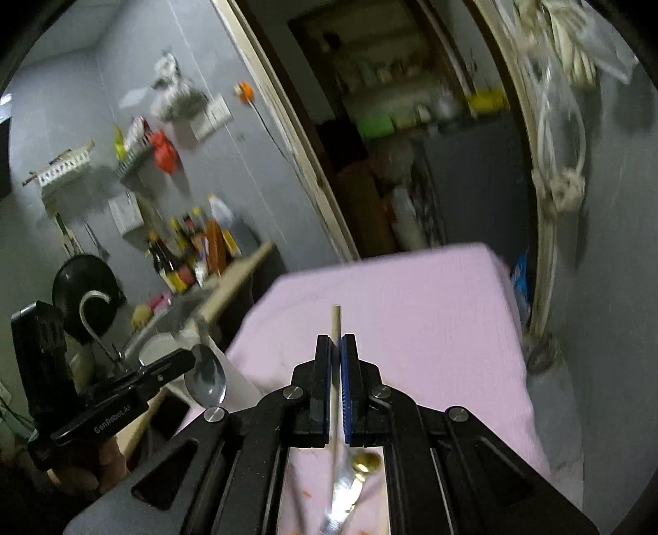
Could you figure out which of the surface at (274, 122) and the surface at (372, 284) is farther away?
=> The surface at (274, 122)
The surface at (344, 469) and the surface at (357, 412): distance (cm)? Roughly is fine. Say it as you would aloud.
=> Nineteen centimetres
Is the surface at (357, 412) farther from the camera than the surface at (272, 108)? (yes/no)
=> No
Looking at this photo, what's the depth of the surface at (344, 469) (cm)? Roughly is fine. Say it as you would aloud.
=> Nineteen centimetres
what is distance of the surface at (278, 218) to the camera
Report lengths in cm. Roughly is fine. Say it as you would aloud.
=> Eighty-two centimetres
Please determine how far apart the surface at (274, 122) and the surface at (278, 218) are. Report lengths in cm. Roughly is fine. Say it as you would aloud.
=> Thirty-two centimetres
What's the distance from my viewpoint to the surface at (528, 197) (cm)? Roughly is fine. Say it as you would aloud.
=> Sixty-four centimetres
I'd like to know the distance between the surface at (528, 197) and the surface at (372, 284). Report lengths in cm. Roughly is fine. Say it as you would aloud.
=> Seventy centimetres
